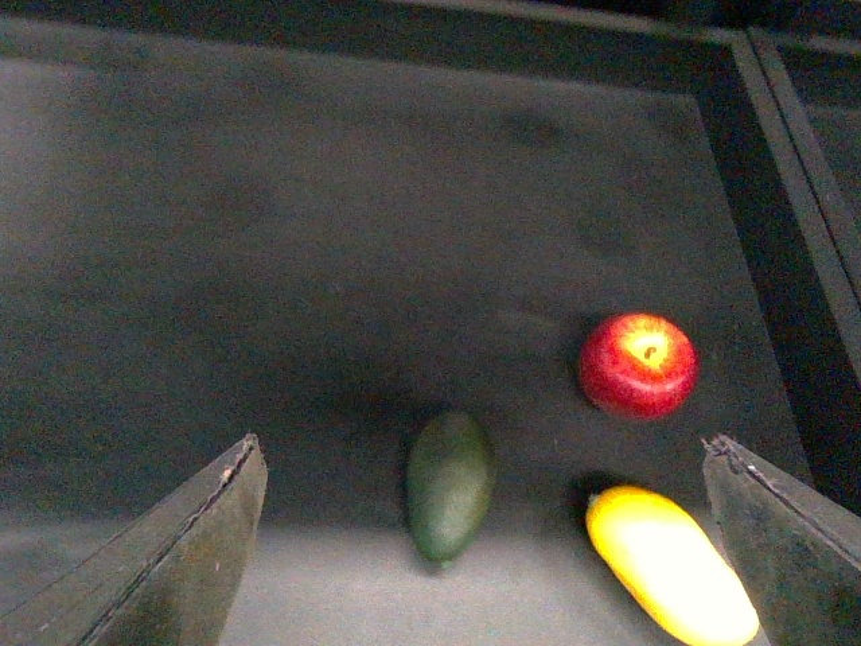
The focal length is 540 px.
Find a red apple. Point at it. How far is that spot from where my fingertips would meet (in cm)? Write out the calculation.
Where the fingertips would meet: at (473, 450), depth ≈ 10.0 cm
Red apple: at (639, 365), depth ≈ 36.1 cm
Ahead = object depth − fingertip depth = 36.1 − 10.0 = 26.1 cm
Right of the fingertips ≈ 13.3 cm
Down from the fingertips ≈ 0.1 cm
Distance = √(ahead² + right² + down²) = √(26.1² + 13.3² + 0.1²) = 29.3 cm
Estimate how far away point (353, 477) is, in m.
0.371
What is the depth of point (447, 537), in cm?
31.6
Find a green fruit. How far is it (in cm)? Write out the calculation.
Location: (451, 486)
Edges: (443, 566), (454, 411)
Size in pixels = √((454 − 443)² + (566 − 411)²) = 155 px
True size ≈ 9.6 cm
Depth = focal length × true size / size in pixels = 540 × 9.6 / 155 = 33.4 cm
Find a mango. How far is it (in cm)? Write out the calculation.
Location: (671, 567)
Edges: (635, 598), (708, 537)
Size in pixels = √((708 − 635)² + (598 − 537)²) = 95 px
True size ≈ 5.9 cm
Depth = focal length × true size / size in pixels = 540 × 5.9 / 95 = 33.5 cm
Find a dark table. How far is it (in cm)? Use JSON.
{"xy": [271, 217], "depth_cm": 46.6}
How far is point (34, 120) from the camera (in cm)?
48.9
